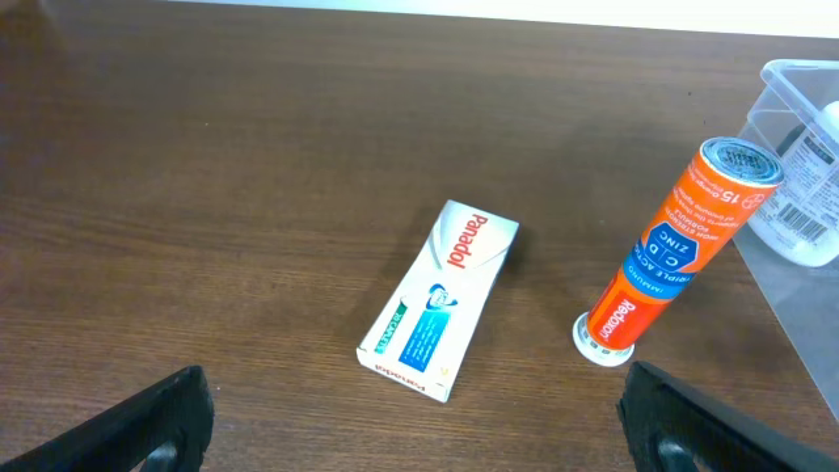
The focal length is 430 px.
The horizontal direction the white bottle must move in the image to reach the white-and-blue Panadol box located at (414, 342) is left.
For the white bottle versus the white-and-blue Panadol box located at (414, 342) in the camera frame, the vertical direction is up.
